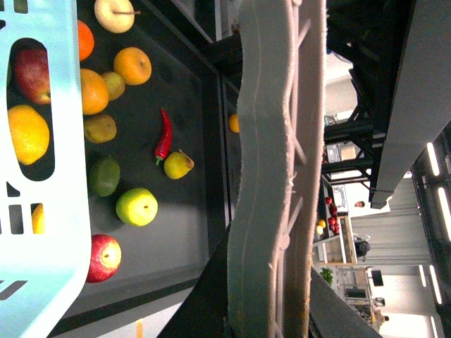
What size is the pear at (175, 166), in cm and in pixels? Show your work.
Real size ≈ 7.2 cm
Edge pixels: (167, 175), (186, 156)
Size in pixels = √((186 − 167)² + (175 − 156)²) = 27 px
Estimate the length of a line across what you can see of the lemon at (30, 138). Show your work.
Real size ≈ 8.5 cm
Edge pixels: (24, 105), (35, 161)
Size in pixels = √((35 − 24)² + (161 − 105)²) = 57 px
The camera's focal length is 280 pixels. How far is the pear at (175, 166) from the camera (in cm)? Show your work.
Distance from the camera = focal length × real size / size in pixels = 280 × 7.2 / 27 = 74.7 cm
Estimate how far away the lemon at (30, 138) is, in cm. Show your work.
Distance from the camera = focal length × real size / size in pixels = 280 × 8.5 / 57 = 41.8 cm
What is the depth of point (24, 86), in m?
0.419
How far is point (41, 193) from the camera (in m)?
0.215
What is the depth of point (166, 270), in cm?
69.2
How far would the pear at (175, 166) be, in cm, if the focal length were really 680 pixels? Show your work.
Distance from the camera = focal length × real size / size in pixels = 680 × 7.2 / 27 = 181.3 cm
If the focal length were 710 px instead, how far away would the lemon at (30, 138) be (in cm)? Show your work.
Distance from the camera = focal length × real size / size in pixels = 710 × 8.5 / 57 = 105.9 cm
